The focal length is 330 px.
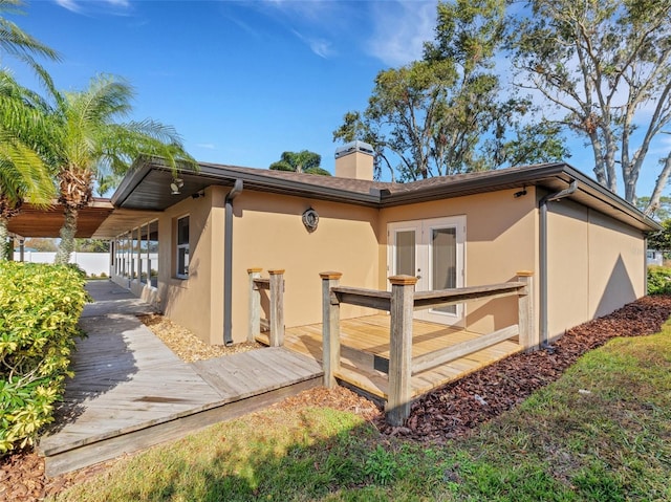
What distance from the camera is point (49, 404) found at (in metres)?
2.39

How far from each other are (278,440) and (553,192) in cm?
561

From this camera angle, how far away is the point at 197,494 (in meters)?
2.24

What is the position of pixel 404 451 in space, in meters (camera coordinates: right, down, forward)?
(0.58, 1.69, 2.74)

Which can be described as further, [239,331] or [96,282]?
[96,282]

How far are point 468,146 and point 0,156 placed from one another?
19824 mm

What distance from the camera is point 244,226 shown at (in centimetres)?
561

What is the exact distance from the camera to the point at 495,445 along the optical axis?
278 centimetres

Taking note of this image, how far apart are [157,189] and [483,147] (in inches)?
743

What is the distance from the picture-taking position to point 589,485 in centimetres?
229

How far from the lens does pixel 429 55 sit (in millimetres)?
17188

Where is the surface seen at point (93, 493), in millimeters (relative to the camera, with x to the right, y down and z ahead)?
(-1656, 1659, 2234)

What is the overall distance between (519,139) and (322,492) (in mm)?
21384

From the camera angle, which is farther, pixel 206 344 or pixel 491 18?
pixel 491 18

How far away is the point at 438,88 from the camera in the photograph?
677 inches

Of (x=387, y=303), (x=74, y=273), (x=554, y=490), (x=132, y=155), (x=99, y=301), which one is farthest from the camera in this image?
(x=99, y=301)

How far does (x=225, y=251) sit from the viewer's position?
530 centimetres

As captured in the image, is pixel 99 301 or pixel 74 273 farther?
pixel 99 301

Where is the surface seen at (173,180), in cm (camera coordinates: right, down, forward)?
(-263, -114, 529)

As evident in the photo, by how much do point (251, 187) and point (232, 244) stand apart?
1.04 m

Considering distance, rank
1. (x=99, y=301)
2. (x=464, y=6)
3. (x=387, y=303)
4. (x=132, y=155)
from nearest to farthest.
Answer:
(x=387, y=303), (x=132, y=155), (x=99, y=301), (x=464, y=6)

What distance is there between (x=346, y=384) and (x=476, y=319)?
10.3ft

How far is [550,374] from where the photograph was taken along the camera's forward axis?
4.30 meters
